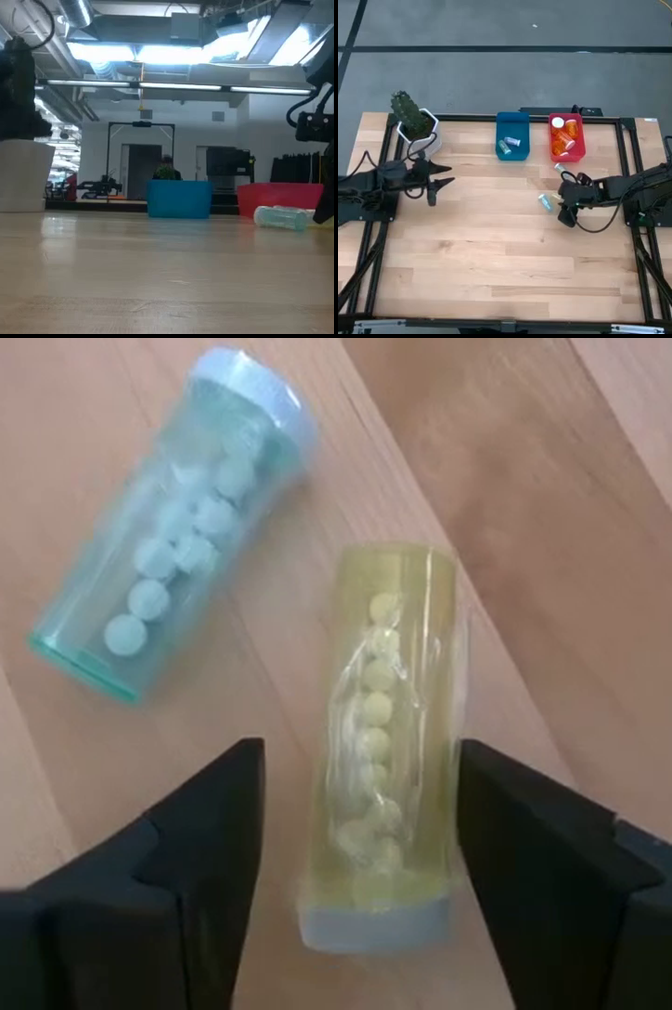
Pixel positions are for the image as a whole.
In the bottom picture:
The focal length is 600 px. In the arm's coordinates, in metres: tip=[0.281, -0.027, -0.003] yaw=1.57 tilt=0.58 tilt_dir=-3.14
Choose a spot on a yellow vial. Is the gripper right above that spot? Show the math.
Yellow vial: at (380, 759)
Where the gripper would land: (368, 774)
Offset right in the picture ≈ 0.002 m
Offset up in the picture ≈ 0.002 m
Picture right, in the arm's axes = (cos(yaw), sin(yaw)) = (cos(1.57), sin(1.57)) = (0.001, 1.000)
Picture up, in the arm's axes = (-sin(yaw), cos(yaw)) = (-1.000, 0.001)
Move = offset right · picture right + offset up · picture up = 0.002 · (0.001, 1.000) + 0.002 · (-1.000, 0.001) = (-0.002, 0.002) m
Target = tip + move = (0.281, -0.027) + (-0.002, 0.002) = (0.279, -0.025) m
Distance to move = √((-0.002)² + 0.002²) = 0.003 m
Lined up (within 0.02 m)? 0.003 < 0.02, so yes
